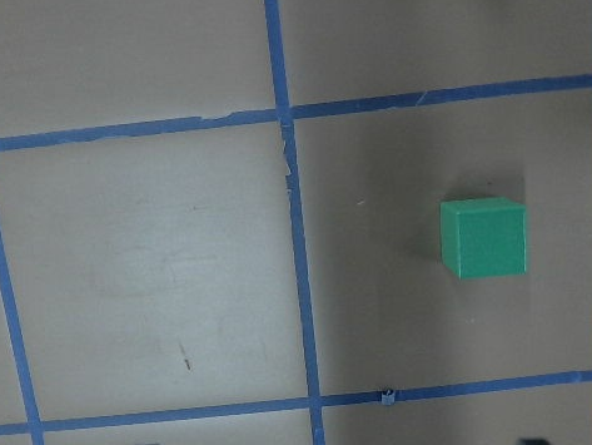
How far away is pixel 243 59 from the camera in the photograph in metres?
0.438

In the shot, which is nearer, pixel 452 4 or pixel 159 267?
pixel 452 4

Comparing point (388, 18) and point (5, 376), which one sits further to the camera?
point (5, 376)

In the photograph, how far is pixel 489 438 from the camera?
0.491 meters

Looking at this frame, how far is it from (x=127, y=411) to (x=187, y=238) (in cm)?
16.1

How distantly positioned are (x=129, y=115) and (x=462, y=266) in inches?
10.68

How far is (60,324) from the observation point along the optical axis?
473 millimetres

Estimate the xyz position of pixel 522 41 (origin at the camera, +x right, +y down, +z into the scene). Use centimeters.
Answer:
(16.7, -13.3, 43.6)

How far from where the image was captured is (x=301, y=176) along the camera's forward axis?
0.453 meters

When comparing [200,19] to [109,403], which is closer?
[200,19]

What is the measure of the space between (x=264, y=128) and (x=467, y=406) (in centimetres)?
28.5

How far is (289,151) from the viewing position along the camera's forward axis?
44.9 cm

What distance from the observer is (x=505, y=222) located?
1.336 feet

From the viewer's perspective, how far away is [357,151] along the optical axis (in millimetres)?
449

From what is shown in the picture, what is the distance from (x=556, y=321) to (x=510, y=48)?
21.9 cm

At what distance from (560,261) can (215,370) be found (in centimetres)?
29.3

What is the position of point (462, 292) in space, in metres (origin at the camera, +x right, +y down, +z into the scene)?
(0.134, 0.057, 0.468)

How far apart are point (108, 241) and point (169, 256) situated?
0.050 m

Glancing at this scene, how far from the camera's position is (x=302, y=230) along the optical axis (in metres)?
0.460

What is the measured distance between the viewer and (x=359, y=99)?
443 mm

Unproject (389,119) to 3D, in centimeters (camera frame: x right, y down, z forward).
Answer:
(7.1, -7.8, 44.5)
